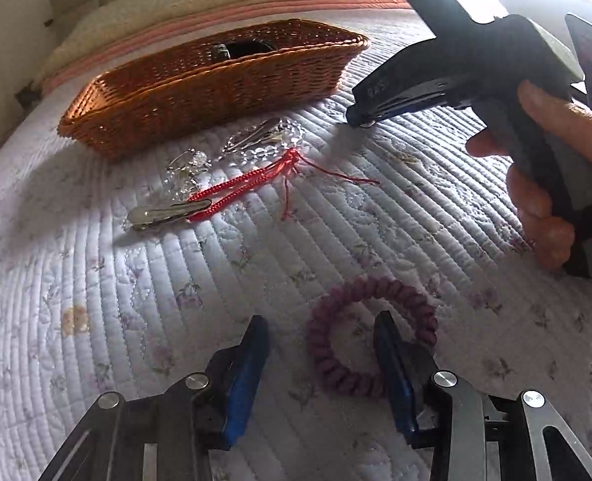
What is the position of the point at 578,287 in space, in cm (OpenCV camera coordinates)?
(16.1, 2.6, 11.8)

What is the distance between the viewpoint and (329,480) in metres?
0.083

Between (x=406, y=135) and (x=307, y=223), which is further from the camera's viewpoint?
(x=406, y=135)

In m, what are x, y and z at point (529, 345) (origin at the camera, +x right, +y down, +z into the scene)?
(0.107, 0.049, 0.105)

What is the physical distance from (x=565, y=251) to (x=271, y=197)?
17.0 cm

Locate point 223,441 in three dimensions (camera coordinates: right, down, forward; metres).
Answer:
(-0.018, 0.048, 0.060)

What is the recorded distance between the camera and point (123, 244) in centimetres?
17.0

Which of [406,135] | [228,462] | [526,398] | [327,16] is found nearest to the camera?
[526,398]

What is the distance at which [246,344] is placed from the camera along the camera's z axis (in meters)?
0.097

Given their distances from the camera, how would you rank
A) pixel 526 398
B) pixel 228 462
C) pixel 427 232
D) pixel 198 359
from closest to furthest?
pixel 526 398, pixel 228 462, pixel 198 359, pixel 427 232

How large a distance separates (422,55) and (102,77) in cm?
35.9

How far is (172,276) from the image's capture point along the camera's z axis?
15.2cm

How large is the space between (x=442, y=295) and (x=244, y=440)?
0.107 metres

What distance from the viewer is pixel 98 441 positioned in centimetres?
4.8

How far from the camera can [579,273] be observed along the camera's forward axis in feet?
0.373

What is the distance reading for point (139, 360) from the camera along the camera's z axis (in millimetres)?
119

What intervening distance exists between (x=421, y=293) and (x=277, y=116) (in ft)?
0.667

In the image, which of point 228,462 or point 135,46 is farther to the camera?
point 135,46

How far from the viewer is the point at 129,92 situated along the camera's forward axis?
306 mm

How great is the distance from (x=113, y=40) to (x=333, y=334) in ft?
4.113

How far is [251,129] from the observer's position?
0.240 meters

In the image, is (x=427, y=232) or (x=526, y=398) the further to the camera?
(x=427, y=232)

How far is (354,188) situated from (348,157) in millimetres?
34
